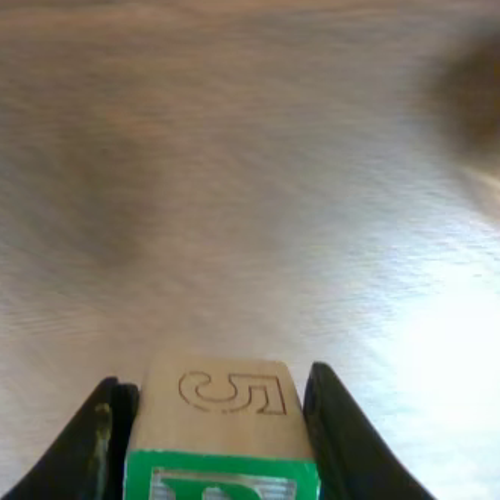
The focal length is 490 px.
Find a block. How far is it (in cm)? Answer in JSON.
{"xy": [218, 441], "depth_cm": 7.7}
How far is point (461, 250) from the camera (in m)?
0.14
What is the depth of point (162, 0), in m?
0.11
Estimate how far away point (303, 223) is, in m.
0.13
